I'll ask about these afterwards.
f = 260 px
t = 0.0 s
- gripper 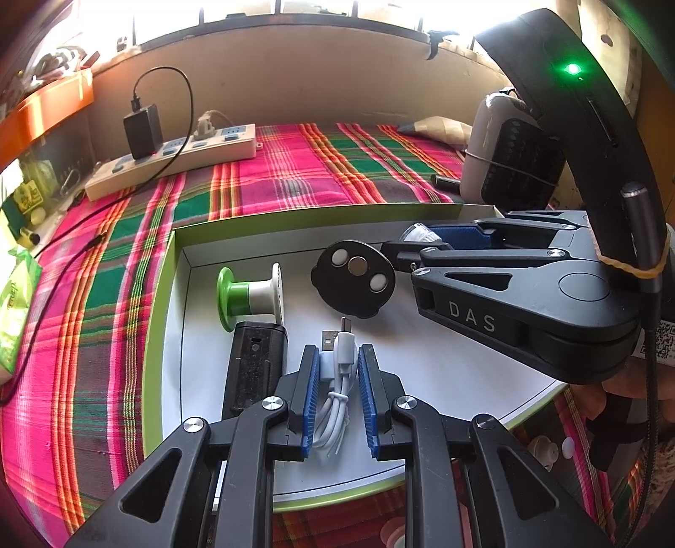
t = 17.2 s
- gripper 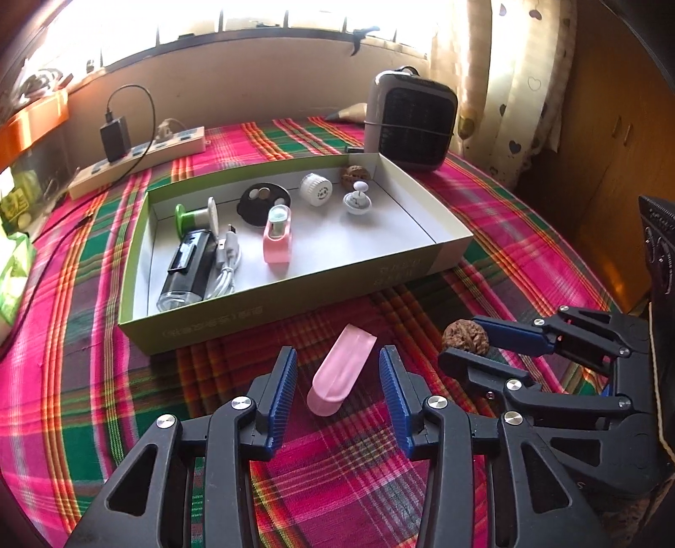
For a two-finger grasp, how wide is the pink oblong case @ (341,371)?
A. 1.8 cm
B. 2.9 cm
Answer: A
